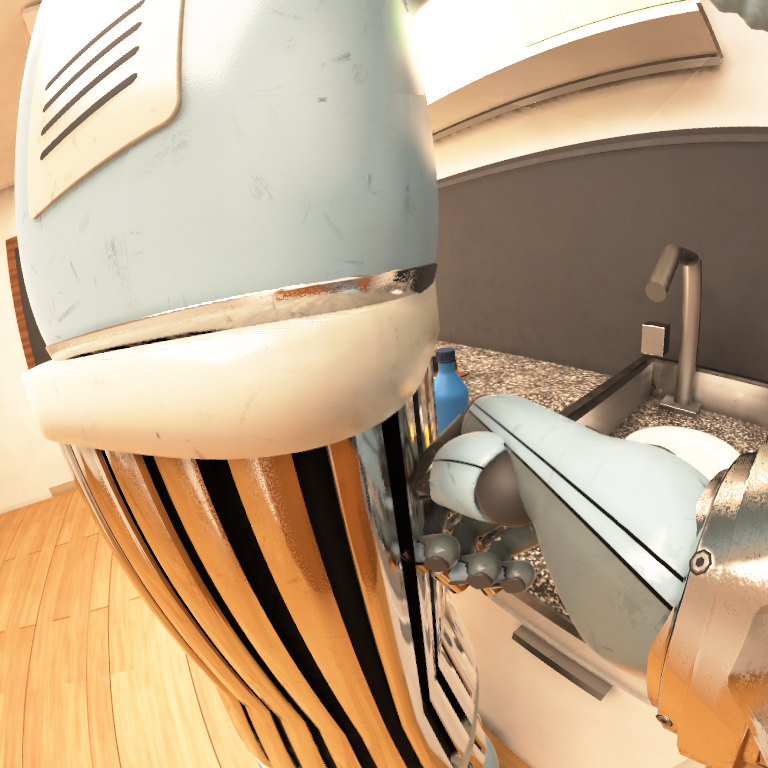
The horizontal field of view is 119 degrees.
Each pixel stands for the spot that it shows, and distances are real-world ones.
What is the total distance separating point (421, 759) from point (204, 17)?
1.520 feet

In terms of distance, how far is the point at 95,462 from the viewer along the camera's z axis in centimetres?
12.3

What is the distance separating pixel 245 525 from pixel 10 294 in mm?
3335

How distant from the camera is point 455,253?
53.23 inches

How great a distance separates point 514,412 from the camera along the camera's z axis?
0.378ft

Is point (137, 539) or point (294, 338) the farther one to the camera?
point (137, 539)

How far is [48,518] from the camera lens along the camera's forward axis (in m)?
1.886

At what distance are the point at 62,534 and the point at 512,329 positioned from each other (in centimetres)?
300.4

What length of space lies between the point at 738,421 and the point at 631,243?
526 mm

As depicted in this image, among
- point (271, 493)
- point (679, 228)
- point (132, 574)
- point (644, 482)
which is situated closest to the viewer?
point (644, 482)

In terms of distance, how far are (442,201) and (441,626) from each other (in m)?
1.409

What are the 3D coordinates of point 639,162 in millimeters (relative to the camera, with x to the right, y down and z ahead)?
(652, -566, 664)

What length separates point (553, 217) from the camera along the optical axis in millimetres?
951

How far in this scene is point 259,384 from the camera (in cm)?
8.9

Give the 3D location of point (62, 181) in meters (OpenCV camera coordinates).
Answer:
(-0.129, -0.081, 0.092)

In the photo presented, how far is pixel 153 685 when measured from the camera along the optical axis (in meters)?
0.880

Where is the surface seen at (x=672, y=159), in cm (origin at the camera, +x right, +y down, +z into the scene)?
(70.3, -54.7, 58.5)

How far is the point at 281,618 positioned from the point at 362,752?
0.214 m

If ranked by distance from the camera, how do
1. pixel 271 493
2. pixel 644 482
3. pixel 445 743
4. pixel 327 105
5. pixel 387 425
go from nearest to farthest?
pixel 644 482 < pixel 327 105 < pixel 271 493 < pixel 387 425 < pixel 445 743

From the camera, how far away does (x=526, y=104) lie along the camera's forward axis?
89.4 centimetres

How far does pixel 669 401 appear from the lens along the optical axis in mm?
699

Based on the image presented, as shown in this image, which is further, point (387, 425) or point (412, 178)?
point (387, 425)
